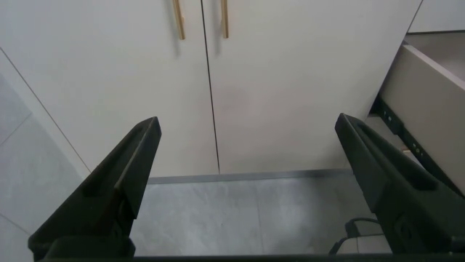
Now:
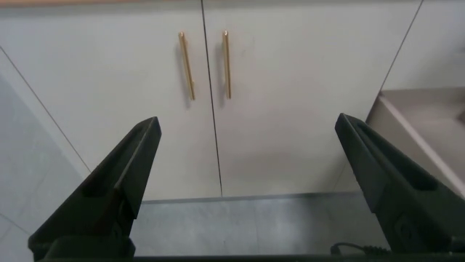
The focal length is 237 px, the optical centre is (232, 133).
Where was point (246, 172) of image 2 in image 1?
[246, 142]
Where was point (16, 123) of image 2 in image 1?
out of view
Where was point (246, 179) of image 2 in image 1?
[246, 151]
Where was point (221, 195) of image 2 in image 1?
[219, 173]
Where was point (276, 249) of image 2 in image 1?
[280, 232]
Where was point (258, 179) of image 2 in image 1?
[259, 152]
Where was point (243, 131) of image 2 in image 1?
[242, 87]
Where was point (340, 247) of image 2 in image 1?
[356, 222]
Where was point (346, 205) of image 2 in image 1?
[356, 185]
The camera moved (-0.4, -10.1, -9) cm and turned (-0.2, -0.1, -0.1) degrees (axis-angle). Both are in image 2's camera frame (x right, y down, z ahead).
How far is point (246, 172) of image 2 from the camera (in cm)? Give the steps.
In image 1: (246, 142)
Lens distortion: small
With the camera's turn undone = (246, 142) rotated by (0.2, 0.1, 0.1) degrees = (246, 141)
Shift in y = 141 - 172 = -31 px
Pixels from centre = 141 - 133 = 8 px
Depth = (focal length * move down - pixels from centre * move ahead) / shift = (237 * (-10.1) - 8 * (-9)) / (-31) = (-2393.7 - (-72)) / (-31) = -2321.7 / (-31) = 74.9 cm
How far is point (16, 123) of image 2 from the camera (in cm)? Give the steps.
In image 1: out of view, so can't triangulate
Depth: about 52.8 cm
